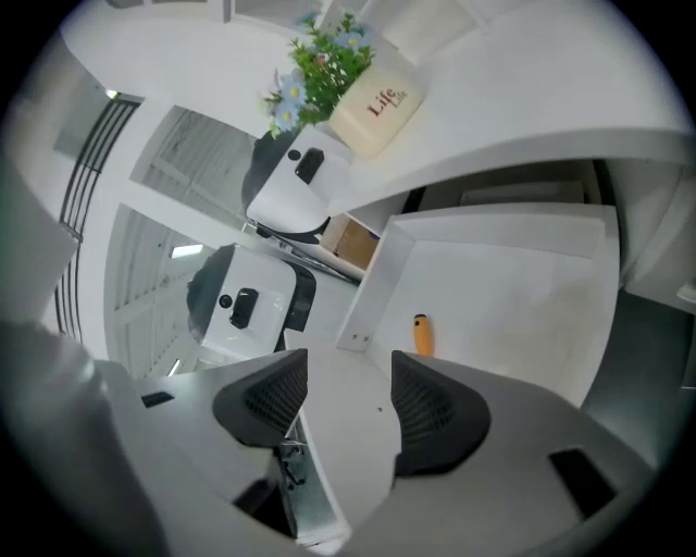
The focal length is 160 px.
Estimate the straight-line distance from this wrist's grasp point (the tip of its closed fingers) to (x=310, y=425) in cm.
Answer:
11.3

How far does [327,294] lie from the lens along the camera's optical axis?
78.9cm

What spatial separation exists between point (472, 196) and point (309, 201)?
55.9 cm

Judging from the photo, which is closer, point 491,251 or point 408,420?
point 408,420

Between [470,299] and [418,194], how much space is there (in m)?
0.277

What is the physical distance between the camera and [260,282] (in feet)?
2.087

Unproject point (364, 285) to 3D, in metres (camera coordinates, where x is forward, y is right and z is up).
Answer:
(0.329, 0.031, -0.021)

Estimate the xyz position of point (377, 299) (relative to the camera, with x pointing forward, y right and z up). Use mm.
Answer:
(346, 61, -53)

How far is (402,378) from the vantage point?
0.081m

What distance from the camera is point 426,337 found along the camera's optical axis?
247 millimetres

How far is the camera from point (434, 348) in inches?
9.44

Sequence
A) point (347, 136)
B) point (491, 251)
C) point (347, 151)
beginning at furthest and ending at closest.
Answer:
point (347, 151) → point (491, 251) → point (347, 136)

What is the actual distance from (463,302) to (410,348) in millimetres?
125

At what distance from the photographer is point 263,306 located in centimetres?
63.3

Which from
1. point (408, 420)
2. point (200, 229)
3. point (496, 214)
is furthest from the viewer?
point (200, 229)

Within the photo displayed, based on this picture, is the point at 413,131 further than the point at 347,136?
No

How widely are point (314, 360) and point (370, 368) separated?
125 millimetres

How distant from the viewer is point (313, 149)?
586 mm

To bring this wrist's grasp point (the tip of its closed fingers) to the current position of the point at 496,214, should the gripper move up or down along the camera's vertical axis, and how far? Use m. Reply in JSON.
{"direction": "up", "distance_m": 0.125}

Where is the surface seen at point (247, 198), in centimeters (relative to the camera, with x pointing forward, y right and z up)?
(60.0, -43.7, 32.8)

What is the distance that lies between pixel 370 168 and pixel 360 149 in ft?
0.120

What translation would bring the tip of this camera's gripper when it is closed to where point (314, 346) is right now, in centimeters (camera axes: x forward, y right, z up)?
(19.0, -5.9, -8.4)

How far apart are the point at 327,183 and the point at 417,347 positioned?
0.668 m

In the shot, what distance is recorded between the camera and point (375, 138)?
0.164 m

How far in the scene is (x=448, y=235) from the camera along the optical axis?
10.16 inches

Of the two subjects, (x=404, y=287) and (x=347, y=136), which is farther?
(x=404, y=287)

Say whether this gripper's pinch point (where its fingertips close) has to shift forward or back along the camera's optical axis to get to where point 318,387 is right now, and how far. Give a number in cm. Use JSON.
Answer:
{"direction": "forward", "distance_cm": 8.8}
